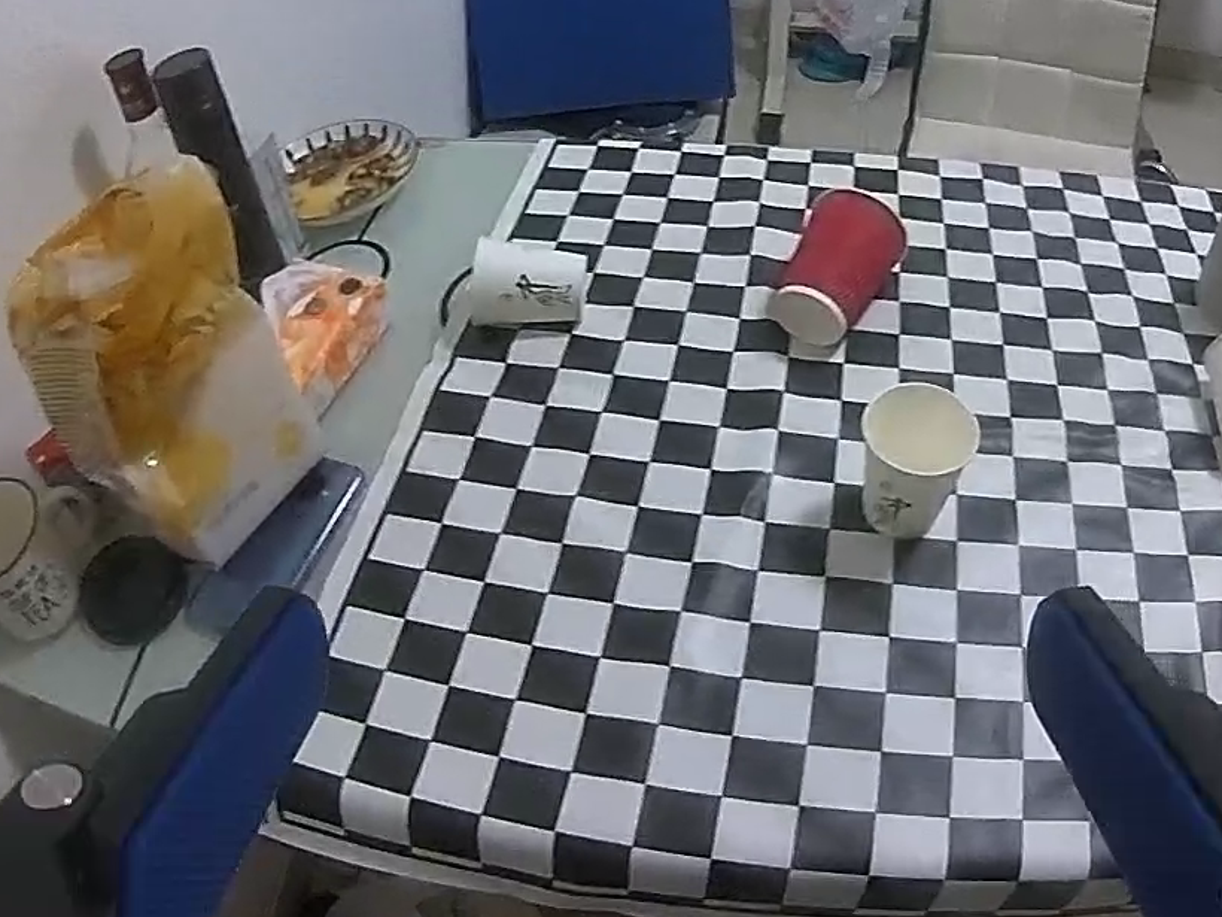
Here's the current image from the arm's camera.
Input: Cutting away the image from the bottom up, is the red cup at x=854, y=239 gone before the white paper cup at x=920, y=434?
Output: No.
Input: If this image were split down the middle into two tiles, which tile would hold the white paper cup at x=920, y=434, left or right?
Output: Right.
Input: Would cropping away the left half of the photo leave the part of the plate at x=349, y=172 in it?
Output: No.
